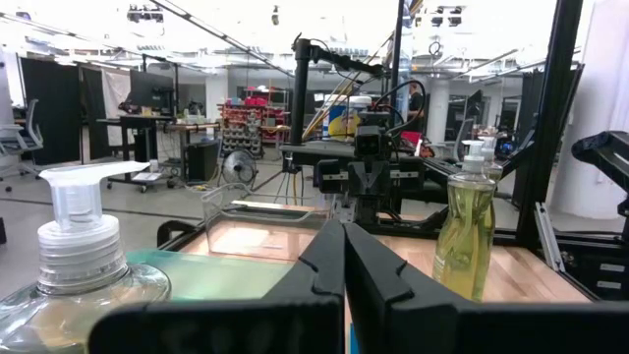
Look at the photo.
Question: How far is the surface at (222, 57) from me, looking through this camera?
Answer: 465.7 centimetres

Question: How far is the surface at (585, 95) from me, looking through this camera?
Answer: 332.9 centimetres

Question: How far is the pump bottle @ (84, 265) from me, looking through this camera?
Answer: 12.6 centimetres

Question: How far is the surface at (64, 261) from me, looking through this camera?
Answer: 12.4 centimetres

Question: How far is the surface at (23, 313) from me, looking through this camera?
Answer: 12.6 centimetres

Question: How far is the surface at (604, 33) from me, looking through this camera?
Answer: 317.2 centimetres

